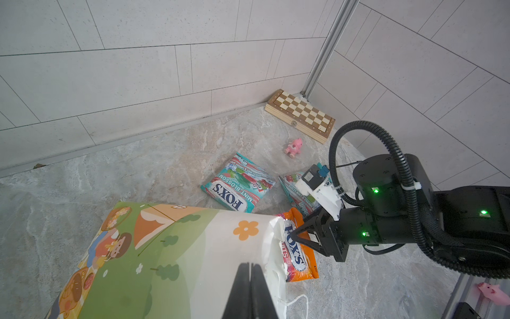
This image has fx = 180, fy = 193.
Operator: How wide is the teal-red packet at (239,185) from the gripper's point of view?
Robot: 121 millimetres
